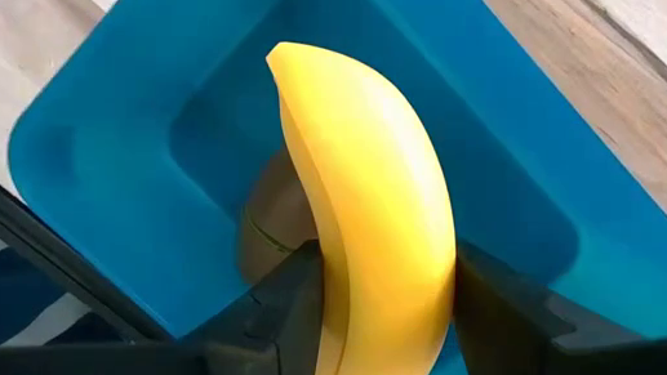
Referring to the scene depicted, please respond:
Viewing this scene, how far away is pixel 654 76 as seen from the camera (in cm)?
15.8

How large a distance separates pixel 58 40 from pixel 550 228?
0.728 feet

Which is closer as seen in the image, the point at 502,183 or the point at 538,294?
the point at 538,294

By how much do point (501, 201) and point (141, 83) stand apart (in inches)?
5.79

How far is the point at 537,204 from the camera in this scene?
0.173 metres

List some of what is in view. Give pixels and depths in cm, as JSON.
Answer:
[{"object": "teal tupperware", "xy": [97, 134], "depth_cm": 14.6}, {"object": "yellow banana", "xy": [368, 211], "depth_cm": 8.5}]

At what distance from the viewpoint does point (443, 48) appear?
0.163m

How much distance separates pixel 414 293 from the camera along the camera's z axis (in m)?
0.086

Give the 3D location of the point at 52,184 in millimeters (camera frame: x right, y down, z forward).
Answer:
(-84, -1, 128)

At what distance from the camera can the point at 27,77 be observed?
18.3 cm

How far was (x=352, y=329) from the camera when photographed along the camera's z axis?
0.297 feet

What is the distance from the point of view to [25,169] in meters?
0.121

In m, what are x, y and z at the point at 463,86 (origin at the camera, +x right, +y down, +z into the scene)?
(0.052, -0.040, 0.165)

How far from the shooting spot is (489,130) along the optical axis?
0.168 m

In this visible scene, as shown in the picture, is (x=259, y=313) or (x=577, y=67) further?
(x=577, y=67)

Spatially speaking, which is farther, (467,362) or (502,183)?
(502,183)

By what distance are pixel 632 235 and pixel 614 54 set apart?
0.244 feet

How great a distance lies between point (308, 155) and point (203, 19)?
0.093 meters
